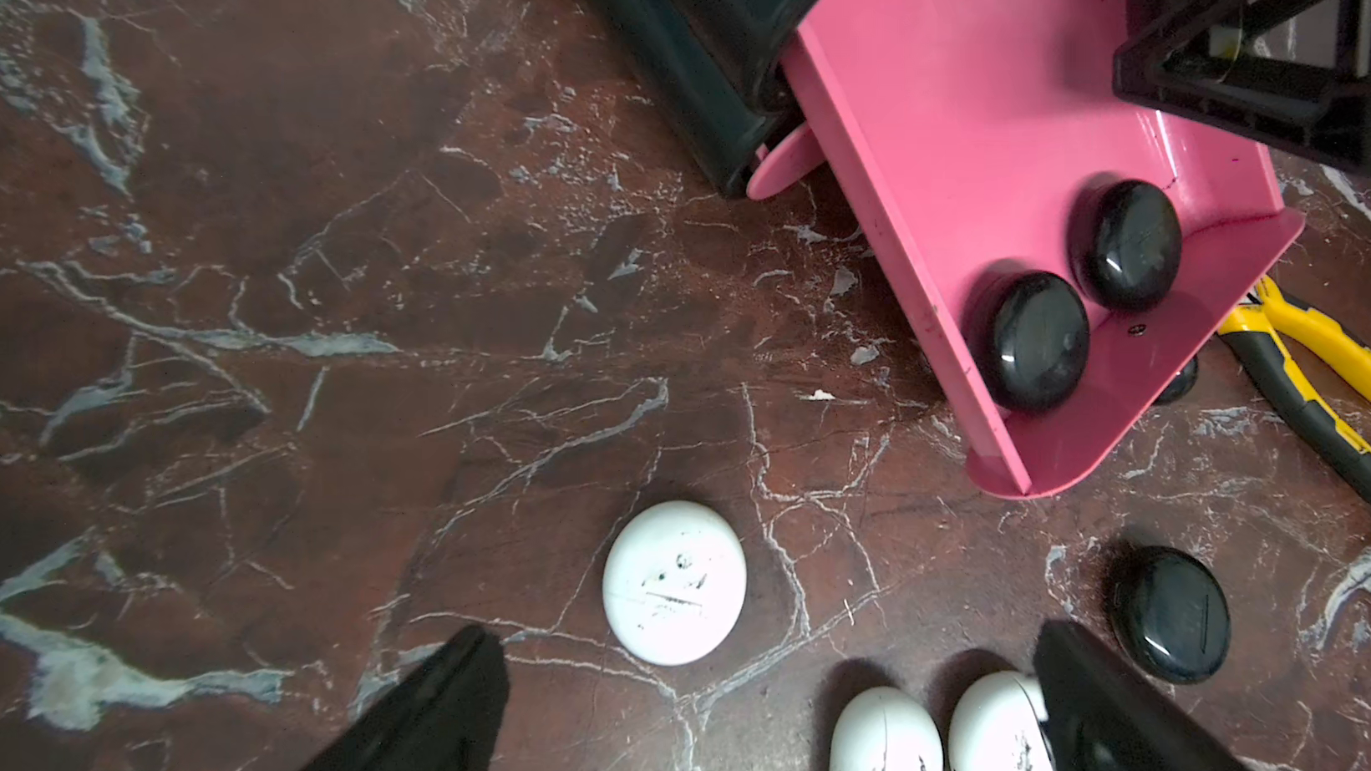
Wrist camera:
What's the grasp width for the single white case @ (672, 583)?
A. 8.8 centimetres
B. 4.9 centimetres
B.
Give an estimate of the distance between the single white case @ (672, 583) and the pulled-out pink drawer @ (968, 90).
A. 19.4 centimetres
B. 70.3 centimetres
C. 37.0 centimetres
A.
